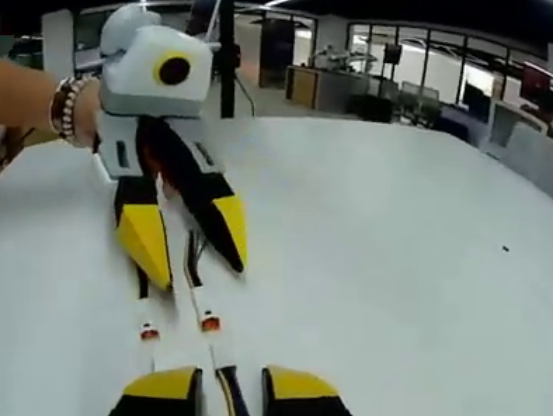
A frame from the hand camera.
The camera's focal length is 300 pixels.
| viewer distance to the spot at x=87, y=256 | 183 millimeters |
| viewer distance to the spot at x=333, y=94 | 4612 millimeters |
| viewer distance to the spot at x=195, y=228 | 231 millimeters |
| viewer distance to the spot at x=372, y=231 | 262 millimeters |
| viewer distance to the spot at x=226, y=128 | 514 millimeters |
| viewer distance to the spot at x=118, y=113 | 184 millimeters |
